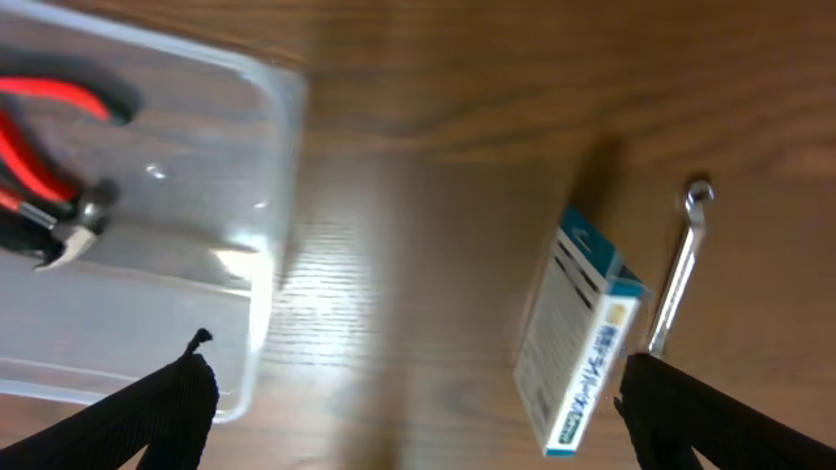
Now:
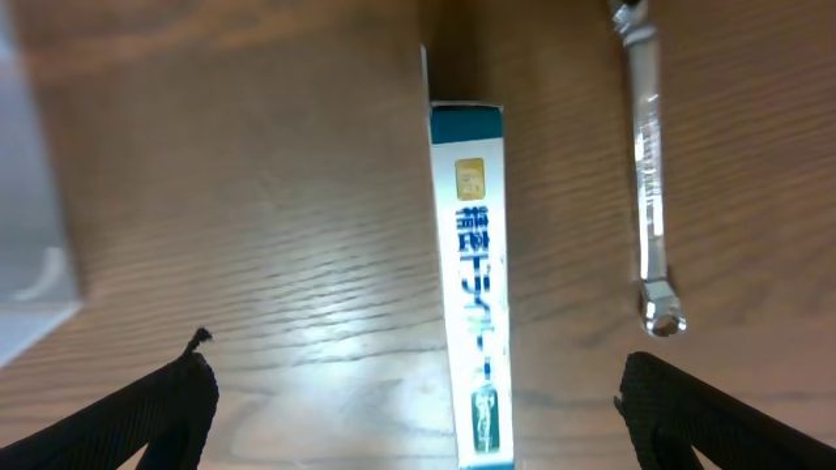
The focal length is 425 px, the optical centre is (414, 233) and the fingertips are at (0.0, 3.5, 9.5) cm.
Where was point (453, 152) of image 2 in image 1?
[613, 299]
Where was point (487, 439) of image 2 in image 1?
[567, 435]
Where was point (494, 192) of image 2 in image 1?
[624, 323]
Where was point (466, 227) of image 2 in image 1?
[602, 334]
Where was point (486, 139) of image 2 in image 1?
[629, 296]
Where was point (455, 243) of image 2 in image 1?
[594, 340]
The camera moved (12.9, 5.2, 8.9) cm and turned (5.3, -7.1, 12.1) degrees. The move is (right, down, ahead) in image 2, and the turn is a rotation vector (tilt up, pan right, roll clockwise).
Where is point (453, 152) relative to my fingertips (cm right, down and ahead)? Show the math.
Same point in image 1: (613, 299)
Lens distortion: small
With the camera's turn undone = (613, 299) rotated by (-5.3, 7.1, -12.1) degrees = (700, 293)
Parallax in x = 700 - 453 = 247 px
Pixels from centre = 700 - 414 = 286 px
Depth = (focal length * move right - pixels from centre * move ahead) / parallax = (425 * 12.9 - 286 * 8.9) / 247 = (5482.5 - 2545.4) / 247 = 2937.1 / 247 = 11.9 cm
Right of the camera = (x - centre x) * depth / focal length = (453 - 414) * 11.9 / 425 = 1.1 cm
Down from the camera = (y - centre y) * depth / focal length = (152 - 233) * 11.9 / 425 = -2.3 cm
Offset = (right, down, depth) - fingertips = (1.1, -2.3, 11.9) - (0.0, 3.5, 9.5) = (1.1, -5.8, 2.4) cm
Would closing now pinch that exact spot? no
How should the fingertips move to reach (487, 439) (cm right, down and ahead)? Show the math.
Same point in image 1: (567, 435)
Lens distortion: small
With the camera's turn undone = (567, 435) rotated by (-5.3, 7.1, -12.1) degrees = (688, 453)
Parallax in x = 688 - 487 = 201 px
Pixels from centre = 688 - 414 = 274 px
Depth = (focal length * move right - pixels from centre * move ahead) / parallax = (425 * 12.9 - 274 * 8.9) / 201 = (5482.5 - 2438.6) / 201 = 3043.9 / 201 = 15.1 cm
Right of the camera = (x - centre x) * depth / focal length = (487 - 414) * 15.1 / 425 = 2.6 cm
Down from the camera = (y - centre y) * depth / focal length = (439 - 233) * 15.1 / 425 = 7.3 cm
Offset = (right, down, depth) - fingertips = (2.6, 7.3, 15.1) - (0.0, 3.5, 9.5) = (2.6, 3.8, 5.6) cm
Would closing now pinch that exact spot? no
